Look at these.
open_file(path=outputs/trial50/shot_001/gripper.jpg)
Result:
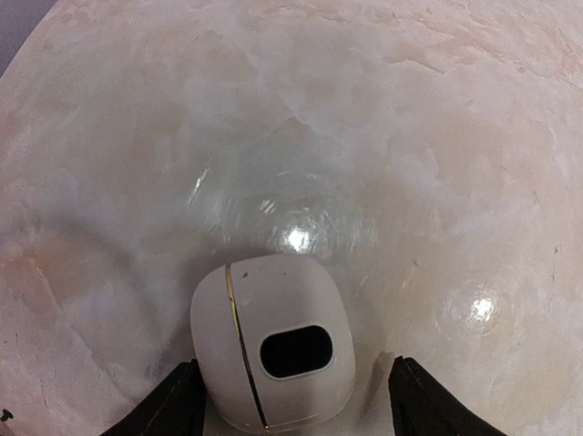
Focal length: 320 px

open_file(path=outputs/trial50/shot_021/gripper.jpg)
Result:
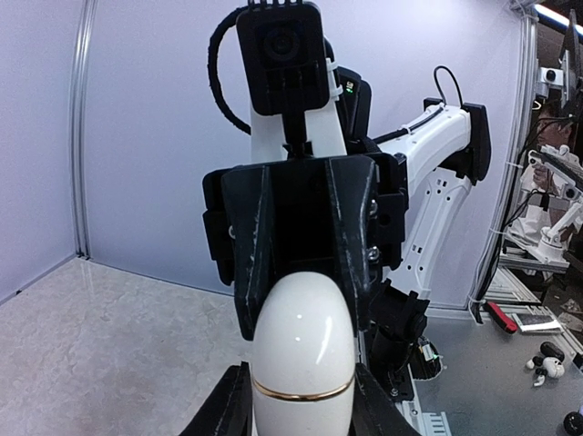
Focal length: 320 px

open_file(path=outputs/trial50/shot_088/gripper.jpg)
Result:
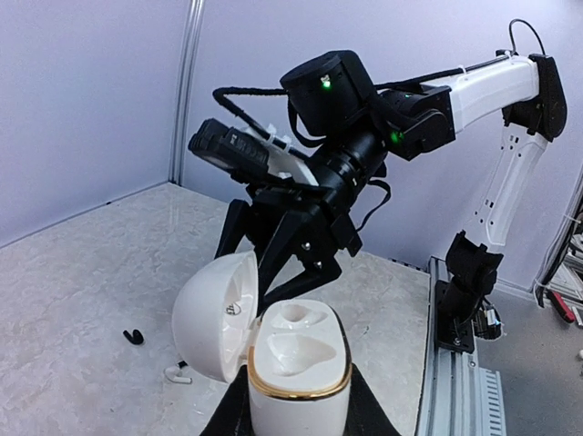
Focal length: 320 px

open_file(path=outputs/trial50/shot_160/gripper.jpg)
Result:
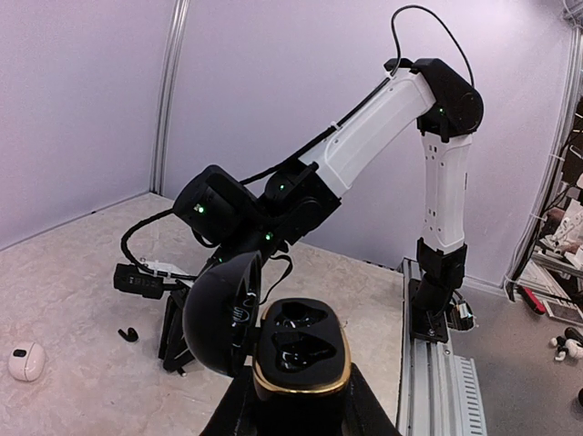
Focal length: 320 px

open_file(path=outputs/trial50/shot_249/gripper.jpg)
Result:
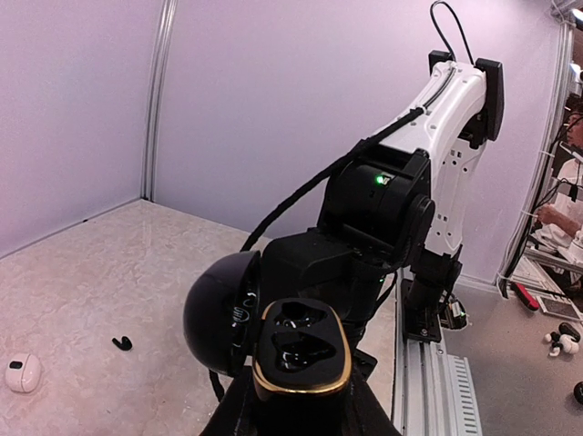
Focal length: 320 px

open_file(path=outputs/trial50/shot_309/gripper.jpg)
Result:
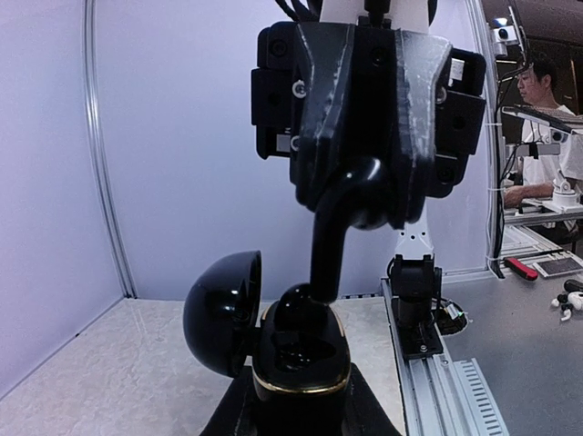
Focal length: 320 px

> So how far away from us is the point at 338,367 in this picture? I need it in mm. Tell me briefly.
About 67 millimetres.
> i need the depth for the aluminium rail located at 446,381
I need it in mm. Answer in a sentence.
I'd say 393 millimetres.
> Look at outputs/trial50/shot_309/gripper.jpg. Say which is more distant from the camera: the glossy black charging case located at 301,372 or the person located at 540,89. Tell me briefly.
Probably the person.
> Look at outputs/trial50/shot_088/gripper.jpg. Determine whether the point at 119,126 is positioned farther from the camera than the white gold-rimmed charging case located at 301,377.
yes
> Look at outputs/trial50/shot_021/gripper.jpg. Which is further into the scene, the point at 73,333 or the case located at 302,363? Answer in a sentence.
My answer is the point at 73,333.
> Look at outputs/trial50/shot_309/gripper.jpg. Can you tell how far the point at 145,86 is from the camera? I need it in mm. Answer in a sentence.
I'd say 735 millimetres.
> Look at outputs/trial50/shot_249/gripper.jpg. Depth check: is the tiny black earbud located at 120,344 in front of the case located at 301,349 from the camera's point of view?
no
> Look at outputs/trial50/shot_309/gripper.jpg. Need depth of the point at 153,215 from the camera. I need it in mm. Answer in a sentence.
I'd say 824 millimetres.
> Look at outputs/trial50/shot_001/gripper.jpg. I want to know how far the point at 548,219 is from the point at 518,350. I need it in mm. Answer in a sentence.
They're about 61 millimetres apart.
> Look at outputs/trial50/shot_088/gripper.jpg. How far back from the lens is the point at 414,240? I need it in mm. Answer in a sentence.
The depth is 716 millimetres.
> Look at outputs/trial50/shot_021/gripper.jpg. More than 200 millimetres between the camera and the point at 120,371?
yes
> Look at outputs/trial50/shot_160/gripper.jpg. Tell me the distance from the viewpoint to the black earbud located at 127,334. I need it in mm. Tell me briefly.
368 millimetres or so.
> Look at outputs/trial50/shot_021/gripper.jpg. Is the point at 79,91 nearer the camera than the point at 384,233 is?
no
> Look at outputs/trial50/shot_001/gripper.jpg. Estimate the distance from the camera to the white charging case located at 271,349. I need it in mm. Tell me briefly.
About 81 millimetres.
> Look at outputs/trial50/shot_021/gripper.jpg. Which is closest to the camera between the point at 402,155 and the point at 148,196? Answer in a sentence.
The point at 402,155 is closest.
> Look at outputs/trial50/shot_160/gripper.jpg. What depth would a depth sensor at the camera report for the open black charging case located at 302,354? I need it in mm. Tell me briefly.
72 millimetres from the camera.
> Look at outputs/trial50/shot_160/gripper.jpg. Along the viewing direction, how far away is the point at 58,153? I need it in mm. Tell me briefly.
Somewhere near 554 millimetres.
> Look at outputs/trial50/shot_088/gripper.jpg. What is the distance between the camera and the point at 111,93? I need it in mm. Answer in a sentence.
The depth is 605 millimetres.
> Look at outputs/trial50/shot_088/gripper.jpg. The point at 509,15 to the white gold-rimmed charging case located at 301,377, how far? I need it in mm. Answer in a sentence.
That's roughly 761 millimetres.
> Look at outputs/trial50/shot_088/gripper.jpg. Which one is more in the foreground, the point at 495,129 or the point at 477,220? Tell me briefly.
The point at 477,220, I think.
